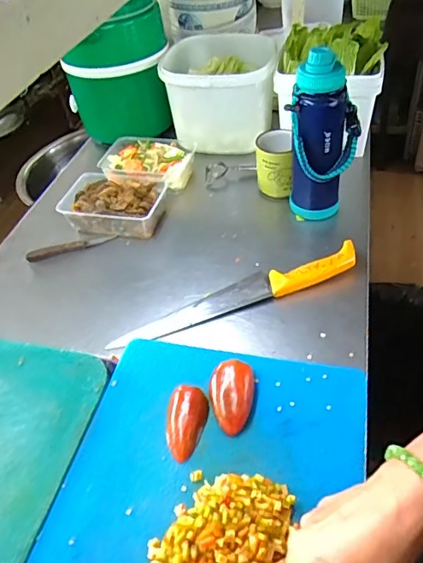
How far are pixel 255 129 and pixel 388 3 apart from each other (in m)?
1.357

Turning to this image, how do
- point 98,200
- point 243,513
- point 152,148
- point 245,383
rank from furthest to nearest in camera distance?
point 152,148 → point 98,200 → point 245,383 → point 243,513

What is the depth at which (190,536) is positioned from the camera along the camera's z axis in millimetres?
464

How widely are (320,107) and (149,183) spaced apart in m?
0.331

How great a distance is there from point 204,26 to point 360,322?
712 millimetres

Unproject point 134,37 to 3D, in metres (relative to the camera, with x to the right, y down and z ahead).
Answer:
(-0.150, -0.477, 0.899)

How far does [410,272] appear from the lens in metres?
1.759

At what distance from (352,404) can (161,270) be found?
1.136 feet

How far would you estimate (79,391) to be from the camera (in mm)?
588

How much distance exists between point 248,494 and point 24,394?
0.286 meters

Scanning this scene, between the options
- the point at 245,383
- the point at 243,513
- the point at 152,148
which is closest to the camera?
the point at 243,513

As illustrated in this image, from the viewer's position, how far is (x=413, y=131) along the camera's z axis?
2.243 meters

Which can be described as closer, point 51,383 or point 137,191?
point 51,383

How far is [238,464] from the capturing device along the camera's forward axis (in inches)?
20.38

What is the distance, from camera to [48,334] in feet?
2.329

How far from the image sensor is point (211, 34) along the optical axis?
0.935 m

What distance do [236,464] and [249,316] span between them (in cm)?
20.7

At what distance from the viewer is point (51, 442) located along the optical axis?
0.551 meters

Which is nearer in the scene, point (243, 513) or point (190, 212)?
point (243, 513)

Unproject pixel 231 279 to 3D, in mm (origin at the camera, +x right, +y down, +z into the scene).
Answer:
(29, -4, 716)

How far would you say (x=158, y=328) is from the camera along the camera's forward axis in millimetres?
682

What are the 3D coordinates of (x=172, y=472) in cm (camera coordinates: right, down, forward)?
(-4.1, 19.7, 52.6)

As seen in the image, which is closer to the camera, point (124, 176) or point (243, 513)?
point (243, 513)
